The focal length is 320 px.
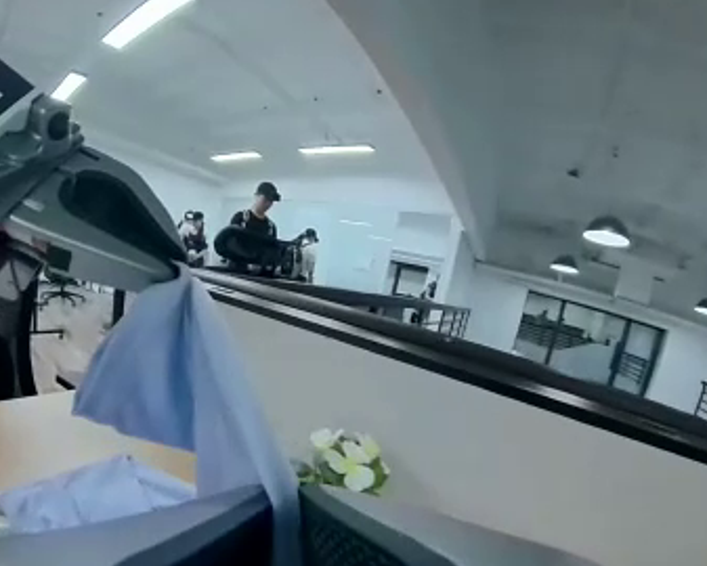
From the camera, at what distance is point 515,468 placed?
1.022ft

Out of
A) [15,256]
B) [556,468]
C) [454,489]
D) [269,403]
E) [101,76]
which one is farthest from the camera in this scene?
[101,76]

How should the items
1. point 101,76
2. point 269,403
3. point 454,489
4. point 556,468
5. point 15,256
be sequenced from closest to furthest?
point 15,256 < point 556,468 < point 454,489 < point 269,403 < point 101,76

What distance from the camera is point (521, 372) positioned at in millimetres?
363

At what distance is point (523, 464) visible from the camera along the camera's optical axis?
30.9 centimetres

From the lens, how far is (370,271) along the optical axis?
17.680 feet

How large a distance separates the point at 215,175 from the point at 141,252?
23.310ft

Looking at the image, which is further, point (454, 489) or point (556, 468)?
point (454, 489)

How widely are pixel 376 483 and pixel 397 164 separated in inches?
217.65

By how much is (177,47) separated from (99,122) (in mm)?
2362

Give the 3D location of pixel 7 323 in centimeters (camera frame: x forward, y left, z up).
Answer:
(57.6, 97.3, -7.8)

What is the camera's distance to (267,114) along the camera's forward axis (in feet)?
16.88

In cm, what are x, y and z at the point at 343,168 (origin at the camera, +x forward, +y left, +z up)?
(571.1, 15.6, 206.9)

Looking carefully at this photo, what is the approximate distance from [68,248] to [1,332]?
945mm

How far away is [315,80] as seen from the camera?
163.00 inches

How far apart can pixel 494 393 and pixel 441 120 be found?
6.960ft

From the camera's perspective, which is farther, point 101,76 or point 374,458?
point 101,76

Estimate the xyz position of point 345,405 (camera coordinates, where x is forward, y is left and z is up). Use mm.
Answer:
(404, 8, -164)

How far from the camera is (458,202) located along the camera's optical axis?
3620 millimetres

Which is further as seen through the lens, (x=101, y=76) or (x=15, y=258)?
(x=101, y=76)

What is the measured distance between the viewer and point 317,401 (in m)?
0.42

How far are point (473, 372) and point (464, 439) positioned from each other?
3.13 inches

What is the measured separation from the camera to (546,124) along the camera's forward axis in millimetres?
3496
